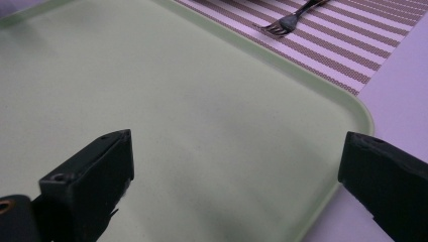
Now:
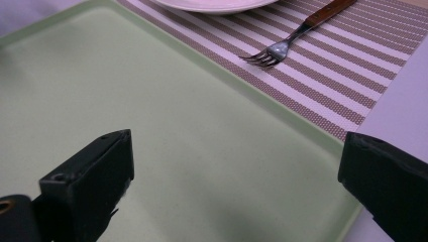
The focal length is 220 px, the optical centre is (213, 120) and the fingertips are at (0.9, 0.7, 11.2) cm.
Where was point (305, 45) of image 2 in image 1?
[313, 19]
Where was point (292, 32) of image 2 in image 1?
[299, 7]
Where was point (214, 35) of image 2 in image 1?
[226, 10]
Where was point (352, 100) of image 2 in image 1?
[358, 64]
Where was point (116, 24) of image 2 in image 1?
[133, 1]
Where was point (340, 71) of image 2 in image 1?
[347, 40]
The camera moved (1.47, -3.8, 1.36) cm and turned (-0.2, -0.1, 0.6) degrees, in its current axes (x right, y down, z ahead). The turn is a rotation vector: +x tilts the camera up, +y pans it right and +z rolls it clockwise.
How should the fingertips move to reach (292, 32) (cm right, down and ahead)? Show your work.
Same point in image 1: (299, 7)
Lens distortion: small
With the camera's turn undone = (299, 7) rotated by (0.2, 0.1, -0.6) degrees = (298, 5)
Parallax in y = 5 - 32 = -27 px
Pixels from centre = 5 - 120 = -115 px
Depth = (focal length * move down - pixels from centre * move ahead) / parallax = (220 * (-3.8) - (-115) * 1.36) / (-27) = (-836 - (-156.4)) / (-27) = -679.6 / (-27) = 25.2 cm
Right of the camera = (x - centre x) * depth / focal length = (292 - 213) * 25.2 / 220 = 9.0 cm
Down from the camera = (y - centre y) * depth / focal length = (32 - 120) * 25.2 / 220 = -10.1 cm
From the fingertips = (right, down, depth) - fingertips = (9.0, -10.1, 25.2) - (0.9, 0.7, 11.2) = (8.1, -10.8, 14.0) cm
Between the fingers? no
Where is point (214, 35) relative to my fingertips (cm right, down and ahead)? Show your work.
Same point in image 1: (226, 10)
Lens distortion: small
With the camera's turn undone = (226, 10) rotated by (0.2, 0.1, -0.6) degrees = (225, 9)
Parallax in y = 9 - 35 = -26 px
Pixels from centre = 9 - 120 = -111 px
Depth = (focal length * move down - pixels from centre * move ahead) / parallax = (220 * (-3.8) - (-111) * 1.36) / (-26) = (-836 - (-150.96)) / (-26) = -685.04 / (-26) = 26.3 cm
Right of the camera = (x - centre x) * depth / focal length = (214 - 213) * 26.3 / 220 = 0.1 cm
Down from the camera = (y - centre y) * depth / focal length = (35 - 120) * 26.3 / 220 = -10.2 cm
From the fingertips = (right, down, depth) - fingertips = (0.1, -10.2, 26.3) - (0.9, 0.7, 11.2) = (-0.8, -10.9, 15.1) cm
Between the fingers? no
